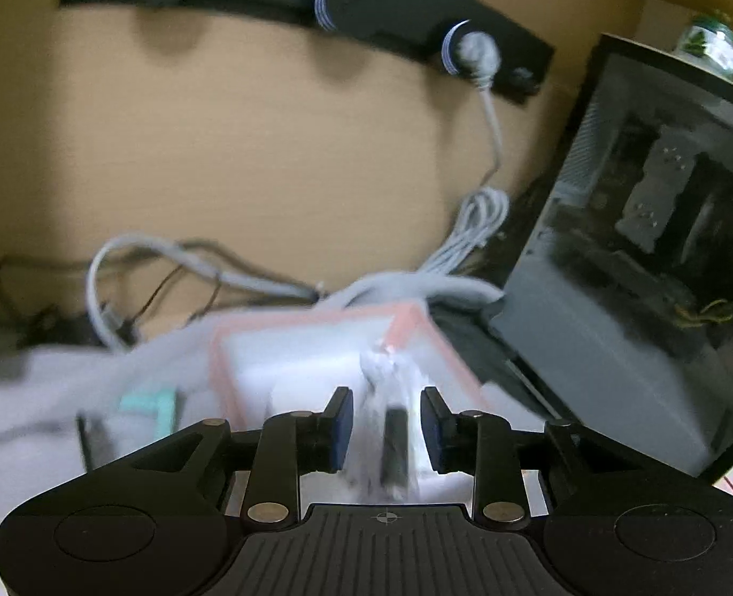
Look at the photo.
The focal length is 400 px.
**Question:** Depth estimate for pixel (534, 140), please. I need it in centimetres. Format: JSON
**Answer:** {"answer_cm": 48}

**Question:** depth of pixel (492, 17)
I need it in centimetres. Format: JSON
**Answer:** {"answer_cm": 32}

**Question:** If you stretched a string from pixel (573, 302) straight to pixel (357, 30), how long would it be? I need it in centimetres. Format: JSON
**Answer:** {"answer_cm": 37}

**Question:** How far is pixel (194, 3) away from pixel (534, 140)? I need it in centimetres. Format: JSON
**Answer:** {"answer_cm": 44}

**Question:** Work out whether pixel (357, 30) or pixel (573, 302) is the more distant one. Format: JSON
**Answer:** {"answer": "pixel (573, 302)"}

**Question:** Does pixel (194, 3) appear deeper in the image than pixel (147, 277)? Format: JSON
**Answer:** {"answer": false}

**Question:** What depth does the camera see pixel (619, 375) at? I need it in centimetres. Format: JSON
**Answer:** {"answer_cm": 35}

